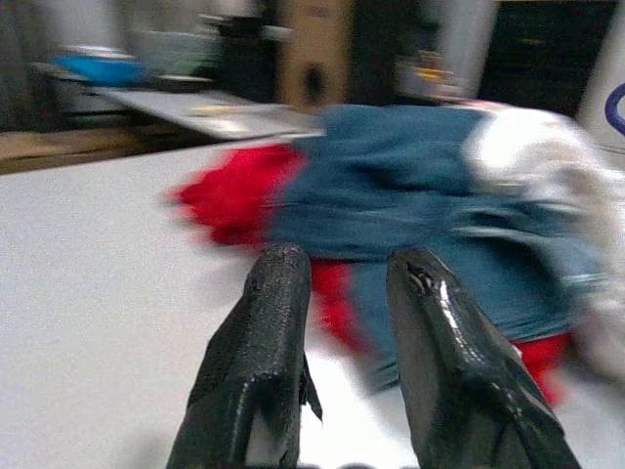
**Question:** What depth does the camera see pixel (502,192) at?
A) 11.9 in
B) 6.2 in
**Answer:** A

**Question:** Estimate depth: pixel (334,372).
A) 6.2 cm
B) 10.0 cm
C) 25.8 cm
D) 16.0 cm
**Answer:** C

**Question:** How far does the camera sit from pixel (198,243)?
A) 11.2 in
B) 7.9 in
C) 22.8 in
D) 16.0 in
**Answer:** D

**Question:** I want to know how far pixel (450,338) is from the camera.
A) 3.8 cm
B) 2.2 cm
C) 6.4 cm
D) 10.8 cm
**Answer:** C

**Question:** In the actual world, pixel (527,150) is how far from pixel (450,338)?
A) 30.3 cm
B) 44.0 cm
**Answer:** A

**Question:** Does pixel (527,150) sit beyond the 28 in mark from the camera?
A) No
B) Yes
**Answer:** A

